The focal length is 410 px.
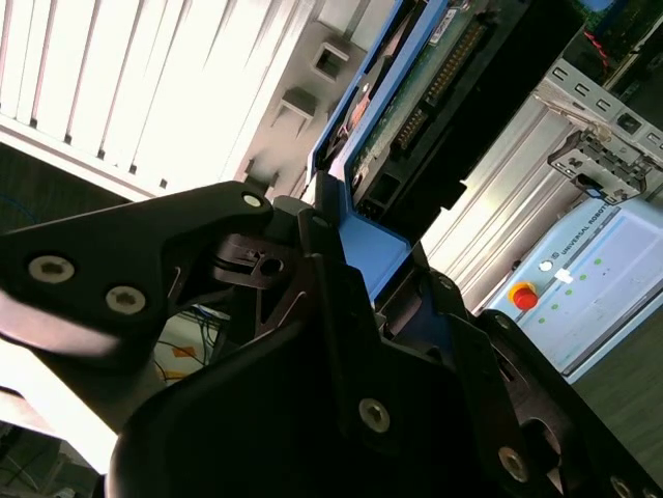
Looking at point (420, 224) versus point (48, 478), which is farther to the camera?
point (48, 478)

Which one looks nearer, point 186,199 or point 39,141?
point 186,199

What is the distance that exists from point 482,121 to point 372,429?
8.7 cm

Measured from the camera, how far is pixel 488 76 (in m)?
0.108

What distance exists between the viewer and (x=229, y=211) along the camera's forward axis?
10.0 cm

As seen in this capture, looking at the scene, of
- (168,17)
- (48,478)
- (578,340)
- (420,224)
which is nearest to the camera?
(420,224)

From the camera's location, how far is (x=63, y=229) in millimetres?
74

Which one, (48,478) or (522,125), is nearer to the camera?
(522,125)

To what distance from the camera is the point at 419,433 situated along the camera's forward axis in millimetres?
74

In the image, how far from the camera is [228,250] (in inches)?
4.10

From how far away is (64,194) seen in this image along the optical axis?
142.0 cm

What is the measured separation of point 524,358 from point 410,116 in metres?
0.074

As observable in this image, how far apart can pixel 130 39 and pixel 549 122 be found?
0.479m

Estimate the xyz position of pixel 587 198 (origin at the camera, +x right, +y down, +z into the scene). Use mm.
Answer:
(309, -58, 488)

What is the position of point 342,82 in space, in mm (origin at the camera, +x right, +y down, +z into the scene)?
(13, -179, 447)

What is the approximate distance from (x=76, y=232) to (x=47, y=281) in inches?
0.52

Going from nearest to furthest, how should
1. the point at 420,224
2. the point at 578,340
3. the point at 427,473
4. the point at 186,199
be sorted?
the point at 427,473, the point at 186,199, the point at 420,224, the point at 578,340

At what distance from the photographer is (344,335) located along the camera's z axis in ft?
0.259

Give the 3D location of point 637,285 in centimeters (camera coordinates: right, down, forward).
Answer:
(42.9, 5.5, 56.6)

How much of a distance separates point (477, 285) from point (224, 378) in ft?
1.907

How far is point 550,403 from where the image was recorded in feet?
0.327

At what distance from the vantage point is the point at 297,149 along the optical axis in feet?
1.592

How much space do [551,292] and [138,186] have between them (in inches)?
22.22
